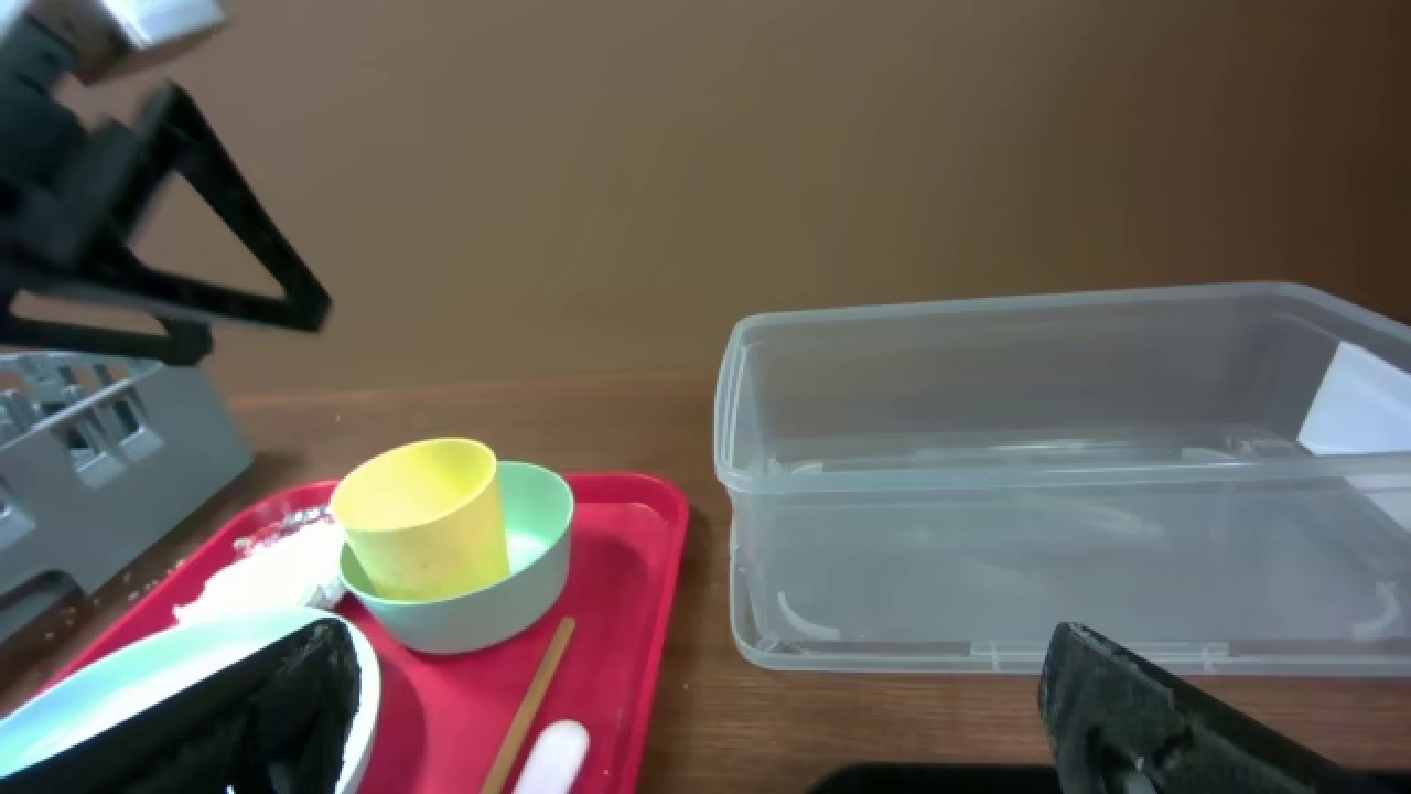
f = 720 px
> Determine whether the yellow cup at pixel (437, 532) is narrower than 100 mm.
yes
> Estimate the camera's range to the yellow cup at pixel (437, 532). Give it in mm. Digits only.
307
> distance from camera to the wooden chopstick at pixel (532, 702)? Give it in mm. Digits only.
312
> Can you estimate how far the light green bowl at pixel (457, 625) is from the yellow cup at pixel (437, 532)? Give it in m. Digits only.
0.05
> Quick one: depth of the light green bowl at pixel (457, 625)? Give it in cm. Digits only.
33
